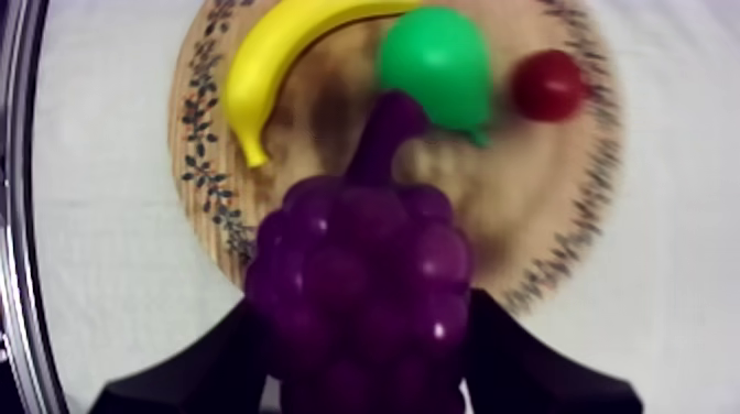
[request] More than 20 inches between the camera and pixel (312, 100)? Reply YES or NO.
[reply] NO
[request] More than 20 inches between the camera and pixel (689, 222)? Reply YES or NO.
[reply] NO
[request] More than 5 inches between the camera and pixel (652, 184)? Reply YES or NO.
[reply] YES
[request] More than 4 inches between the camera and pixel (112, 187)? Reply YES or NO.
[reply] YES
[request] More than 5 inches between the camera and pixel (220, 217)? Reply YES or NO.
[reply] YES
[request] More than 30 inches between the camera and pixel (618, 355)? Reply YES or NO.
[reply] NO
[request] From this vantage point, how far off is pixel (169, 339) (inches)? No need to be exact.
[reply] around 10 inches
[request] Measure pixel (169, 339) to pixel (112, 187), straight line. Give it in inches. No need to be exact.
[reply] around 4 inches
